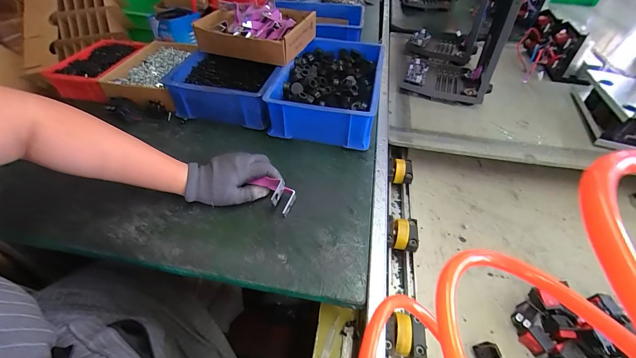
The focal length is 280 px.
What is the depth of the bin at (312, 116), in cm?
60.6
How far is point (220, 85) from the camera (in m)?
0.550
